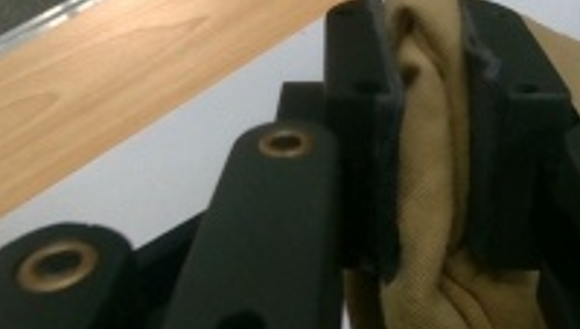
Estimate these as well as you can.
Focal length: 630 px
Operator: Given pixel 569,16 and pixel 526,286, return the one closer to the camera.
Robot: pixel 526,286
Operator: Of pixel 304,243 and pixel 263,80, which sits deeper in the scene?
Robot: pixel 263,80
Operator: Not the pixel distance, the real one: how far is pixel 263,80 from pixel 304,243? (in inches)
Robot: 9.4 in
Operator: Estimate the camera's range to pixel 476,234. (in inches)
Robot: 3.6 in
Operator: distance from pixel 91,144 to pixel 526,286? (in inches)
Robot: 10.3 in
